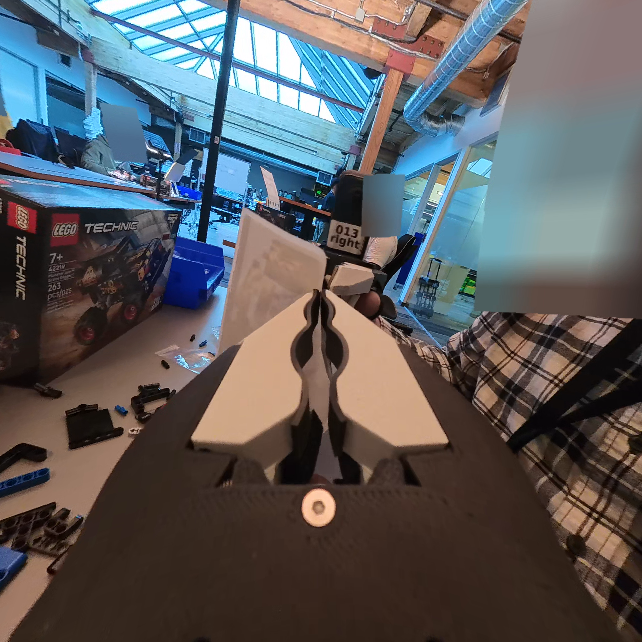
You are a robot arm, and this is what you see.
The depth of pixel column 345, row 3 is 316.9 centimeters.
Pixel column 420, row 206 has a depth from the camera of 487.8 centimeters.
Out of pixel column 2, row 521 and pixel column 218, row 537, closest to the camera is pixel column 218, row 537.
